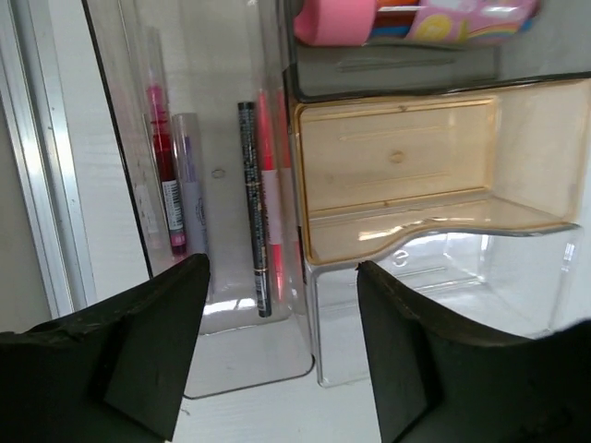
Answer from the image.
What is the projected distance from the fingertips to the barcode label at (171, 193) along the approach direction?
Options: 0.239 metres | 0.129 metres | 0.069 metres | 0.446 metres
0.069 metres
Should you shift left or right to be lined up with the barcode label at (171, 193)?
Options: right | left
left
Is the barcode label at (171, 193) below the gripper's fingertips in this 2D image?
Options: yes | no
no
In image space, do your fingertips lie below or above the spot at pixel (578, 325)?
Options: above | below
above
